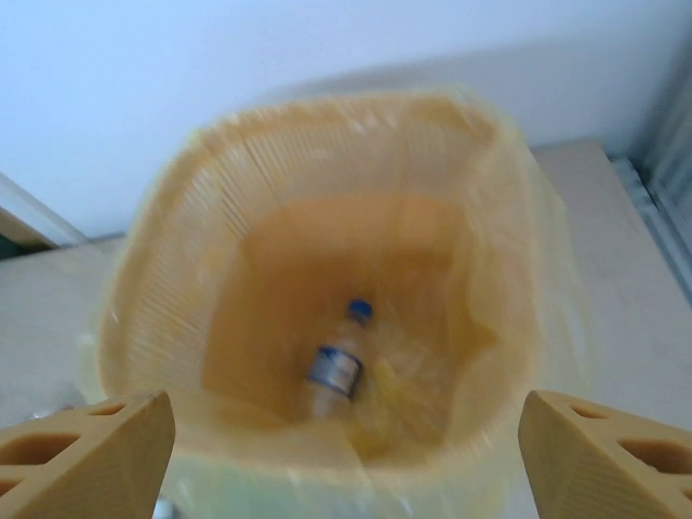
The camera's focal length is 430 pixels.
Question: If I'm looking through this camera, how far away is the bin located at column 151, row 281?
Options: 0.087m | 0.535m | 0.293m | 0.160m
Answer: 0.293m

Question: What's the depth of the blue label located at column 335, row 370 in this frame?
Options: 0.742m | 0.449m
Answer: 0.449m

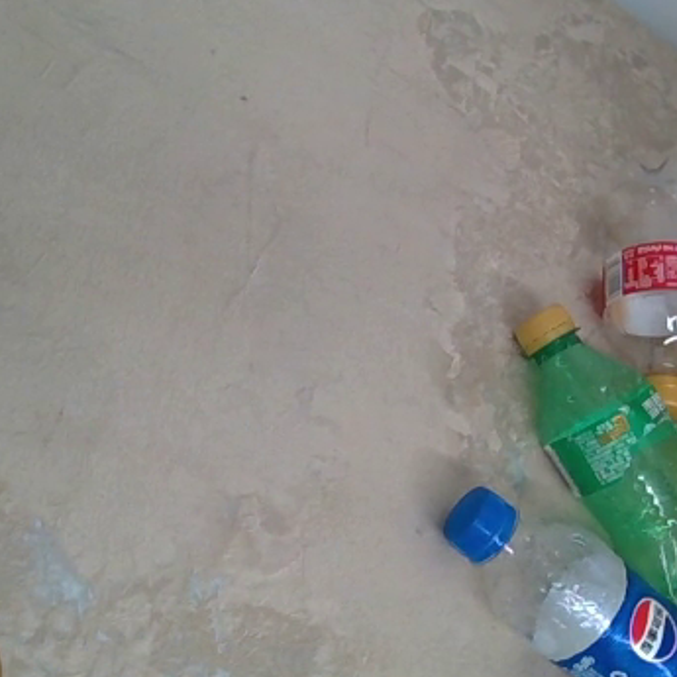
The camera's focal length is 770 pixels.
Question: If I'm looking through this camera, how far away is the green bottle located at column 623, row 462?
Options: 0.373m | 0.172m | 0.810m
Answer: 0.373m

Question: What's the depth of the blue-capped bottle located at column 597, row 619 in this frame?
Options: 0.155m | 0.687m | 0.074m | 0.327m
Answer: 0.327m

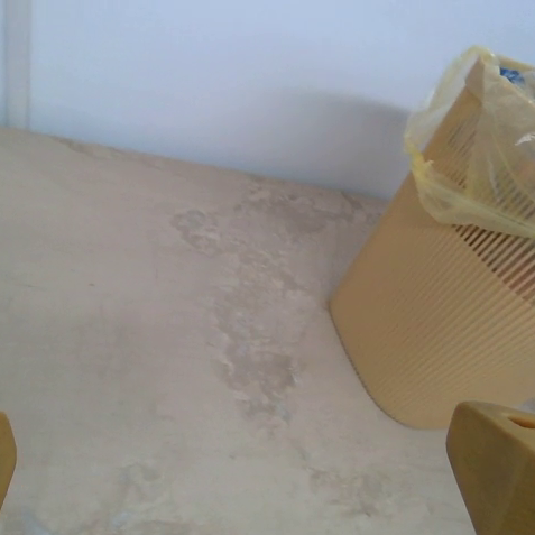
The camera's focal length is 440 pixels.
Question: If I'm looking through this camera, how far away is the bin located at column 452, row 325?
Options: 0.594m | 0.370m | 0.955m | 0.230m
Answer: 0.370m

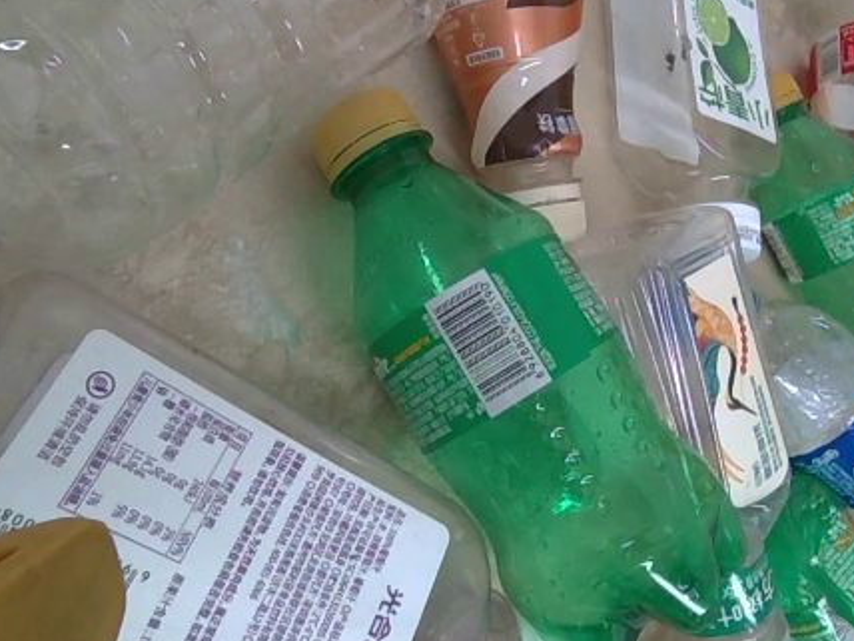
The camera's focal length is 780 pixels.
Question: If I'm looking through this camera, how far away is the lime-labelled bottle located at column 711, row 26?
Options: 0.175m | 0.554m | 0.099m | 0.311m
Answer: 0.311m

